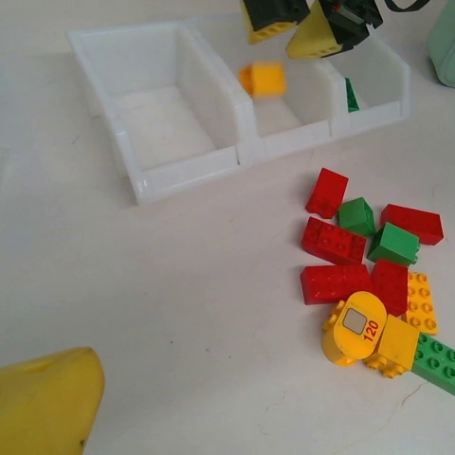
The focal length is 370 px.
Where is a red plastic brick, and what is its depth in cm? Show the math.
Pixel: (420, 223)
Endpoints: (380, 218), (442, 231)
Size in the image = sqrt((442 - 380)**2 + (231 - 218)**2) = 63 px
Actual size ~ 6.9 cm
Distance = focal length * actual size / size in the image = 370 * 6.9 / 63 = 40.5 cm
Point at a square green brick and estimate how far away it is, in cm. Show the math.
Pixel: (354, 213)
Endpoints: (338, 222), (373, 215)
Size in the image = sqrt((373 - 338)**2 + (222 - 215)**2) = 36 px
Actual size ~ 3.9 cm
Distance = focal length * actual size / size in the image = 370 * 3.9 / 36 = 40.1 cm
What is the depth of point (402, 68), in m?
0.465
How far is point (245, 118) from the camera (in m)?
0.363
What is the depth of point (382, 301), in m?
0.347
